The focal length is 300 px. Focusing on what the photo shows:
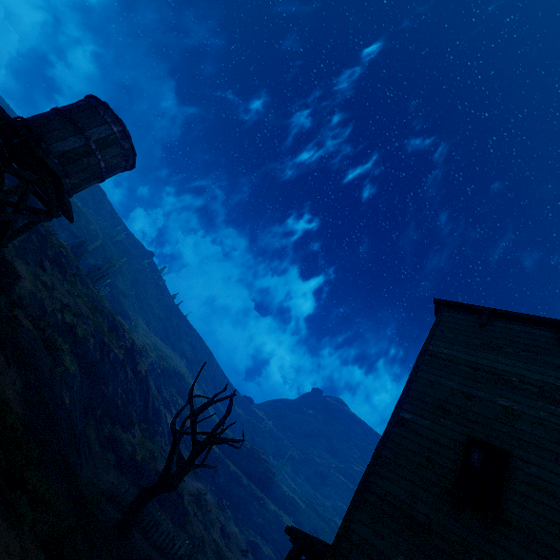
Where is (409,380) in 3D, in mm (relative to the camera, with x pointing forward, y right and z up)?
(8448, 3547, -2760)

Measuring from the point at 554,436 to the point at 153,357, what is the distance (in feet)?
153

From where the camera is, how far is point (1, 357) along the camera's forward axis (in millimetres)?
8380

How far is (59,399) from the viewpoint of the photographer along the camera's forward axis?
12.1m

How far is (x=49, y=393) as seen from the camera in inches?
437

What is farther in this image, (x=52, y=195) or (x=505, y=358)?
(x=52, y=195)

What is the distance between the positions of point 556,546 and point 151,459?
22.6m

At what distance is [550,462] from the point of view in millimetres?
6174

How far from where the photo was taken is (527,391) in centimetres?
732

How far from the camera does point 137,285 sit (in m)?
73.6

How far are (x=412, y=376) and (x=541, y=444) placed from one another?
2840 mm

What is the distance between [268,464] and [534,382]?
5567 cm

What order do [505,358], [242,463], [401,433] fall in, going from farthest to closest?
[242,463]
[505,358]
[401,433]

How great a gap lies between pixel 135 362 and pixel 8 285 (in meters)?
19.4

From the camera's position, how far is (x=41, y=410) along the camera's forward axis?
368 inches

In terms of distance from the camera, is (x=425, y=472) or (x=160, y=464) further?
(x=160, y=464)

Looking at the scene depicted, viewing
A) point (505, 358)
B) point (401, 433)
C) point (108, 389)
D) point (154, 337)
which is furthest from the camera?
point (154, 337)

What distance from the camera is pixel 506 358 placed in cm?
808

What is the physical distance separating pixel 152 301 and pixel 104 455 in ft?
212

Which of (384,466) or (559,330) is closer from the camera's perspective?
(384,466)

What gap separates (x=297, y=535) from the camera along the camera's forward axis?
909 centimetres

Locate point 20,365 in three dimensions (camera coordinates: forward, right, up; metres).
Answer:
(9.12, -7.76, -2.55)

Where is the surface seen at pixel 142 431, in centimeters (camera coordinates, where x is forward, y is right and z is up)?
(2392, -1075, -1174)
